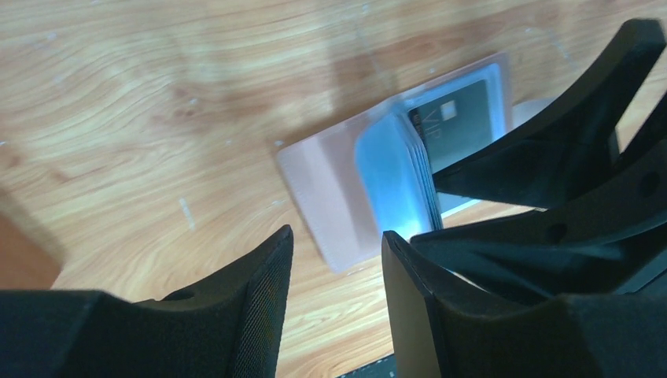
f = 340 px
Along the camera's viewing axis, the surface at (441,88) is 21.0 cm out.
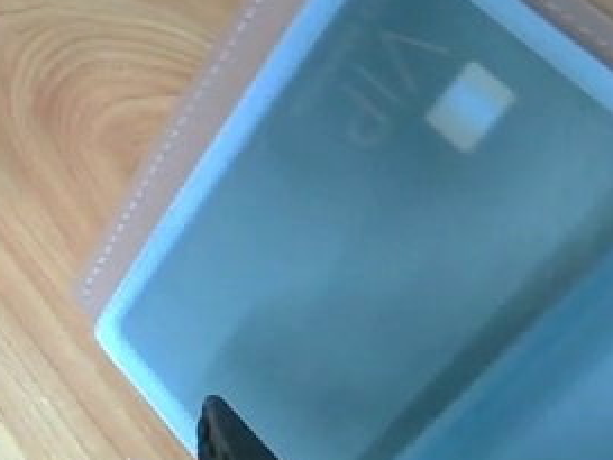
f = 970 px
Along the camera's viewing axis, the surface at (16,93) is 21.0 cm out.
